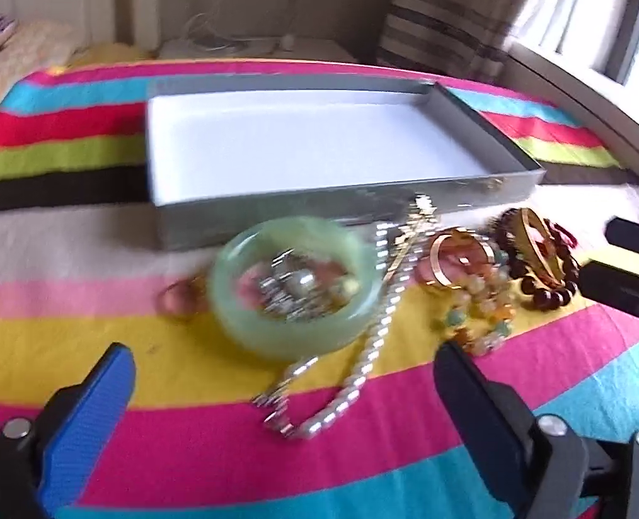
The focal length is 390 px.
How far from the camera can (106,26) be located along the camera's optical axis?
0.797 m

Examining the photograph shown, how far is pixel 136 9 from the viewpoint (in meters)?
0.782

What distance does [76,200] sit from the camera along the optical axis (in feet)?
0.690

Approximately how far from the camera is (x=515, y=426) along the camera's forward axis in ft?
0.233

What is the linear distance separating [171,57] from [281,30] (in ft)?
1.204

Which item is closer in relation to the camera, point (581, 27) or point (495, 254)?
point (495, 254)

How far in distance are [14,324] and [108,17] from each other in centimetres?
101.9

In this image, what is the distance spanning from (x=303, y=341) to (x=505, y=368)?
110mm

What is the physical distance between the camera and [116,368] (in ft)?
0.307

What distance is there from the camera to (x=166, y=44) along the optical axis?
876 mm

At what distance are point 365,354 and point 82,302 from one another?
0.138 m

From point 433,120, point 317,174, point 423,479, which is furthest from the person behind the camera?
point 433,120

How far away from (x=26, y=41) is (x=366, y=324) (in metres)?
0.980

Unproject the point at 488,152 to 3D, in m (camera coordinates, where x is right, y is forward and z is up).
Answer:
(0.156, 0.322, 0.095)

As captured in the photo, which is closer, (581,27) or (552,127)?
(552,127)

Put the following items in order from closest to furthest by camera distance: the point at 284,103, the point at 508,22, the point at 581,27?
the point at 284,103
the point at 508,22
the point at 581,27

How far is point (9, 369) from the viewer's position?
0.427 ft

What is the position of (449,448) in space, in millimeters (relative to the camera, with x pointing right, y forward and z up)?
(57, 148, -81)

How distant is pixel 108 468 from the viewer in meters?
0.117

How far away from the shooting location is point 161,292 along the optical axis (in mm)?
178

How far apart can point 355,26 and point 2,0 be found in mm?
1065

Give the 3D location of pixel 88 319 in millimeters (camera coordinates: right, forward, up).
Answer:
(-108, 159, -29)

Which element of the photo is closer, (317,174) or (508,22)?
(317,174)
